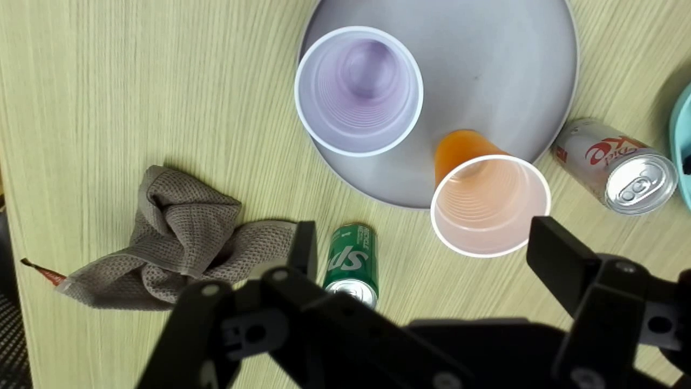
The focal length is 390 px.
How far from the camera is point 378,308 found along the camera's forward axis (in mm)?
521

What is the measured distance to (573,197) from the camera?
17.09 inches

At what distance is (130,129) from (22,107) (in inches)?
4.76

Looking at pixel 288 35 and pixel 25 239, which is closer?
pixel 288 35

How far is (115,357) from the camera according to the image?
604 millimetres

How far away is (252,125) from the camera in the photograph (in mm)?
425

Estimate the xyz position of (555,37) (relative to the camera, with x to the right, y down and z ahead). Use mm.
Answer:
(188, -139, 359)

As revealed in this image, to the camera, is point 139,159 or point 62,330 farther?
point 62,330

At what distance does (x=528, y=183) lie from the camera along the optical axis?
0.33 m

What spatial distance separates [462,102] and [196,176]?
30.6 cm

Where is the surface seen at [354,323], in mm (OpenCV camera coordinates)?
(1, 29, 85)

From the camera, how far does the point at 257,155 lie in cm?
44.0

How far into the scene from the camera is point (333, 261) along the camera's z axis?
1.330ft

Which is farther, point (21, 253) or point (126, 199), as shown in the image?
point (21, 253)

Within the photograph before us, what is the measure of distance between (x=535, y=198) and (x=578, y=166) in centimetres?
7.2

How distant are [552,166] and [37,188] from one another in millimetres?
601

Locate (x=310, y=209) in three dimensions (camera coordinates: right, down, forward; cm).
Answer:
(-4.5, 2.3, 46.5)

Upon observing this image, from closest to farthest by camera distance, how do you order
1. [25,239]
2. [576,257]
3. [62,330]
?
[576,257]
[25,239]
[62,330]

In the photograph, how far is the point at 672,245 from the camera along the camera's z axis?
17.75 inches

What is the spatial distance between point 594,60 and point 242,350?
1.342 feet

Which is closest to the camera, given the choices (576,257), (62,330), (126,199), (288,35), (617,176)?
(576,257)

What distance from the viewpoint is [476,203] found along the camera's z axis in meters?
0.39

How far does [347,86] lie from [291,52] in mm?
64
